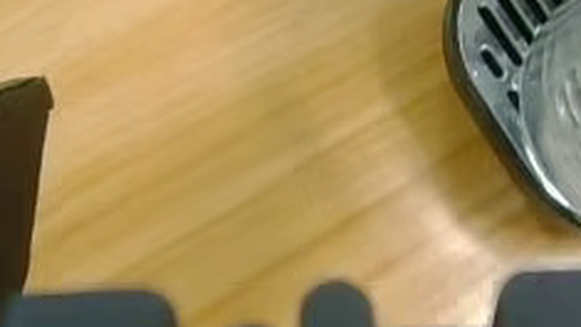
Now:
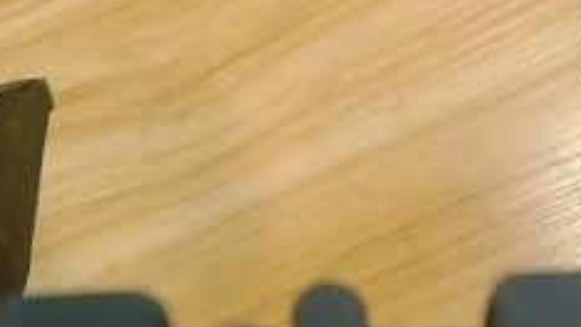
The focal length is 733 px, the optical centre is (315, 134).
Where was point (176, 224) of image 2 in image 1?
out of view
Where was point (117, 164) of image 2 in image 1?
out of view
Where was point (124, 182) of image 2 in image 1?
out of view
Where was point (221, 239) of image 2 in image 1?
out of view
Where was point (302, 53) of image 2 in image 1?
out of view
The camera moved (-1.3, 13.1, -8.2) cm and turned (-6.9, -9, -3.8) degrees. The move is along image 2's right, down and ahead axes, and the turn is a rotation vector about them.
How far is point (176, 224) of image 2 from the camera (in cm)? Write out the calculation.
Match in image 1: out of view, so can't triangulate
Depth by eye ≈ 24.6 cm
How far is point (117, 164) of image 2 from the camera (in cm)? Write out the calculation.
Match in image 1: out of view, so can't triangulate
Depth by eye ≈ 24.9 cm
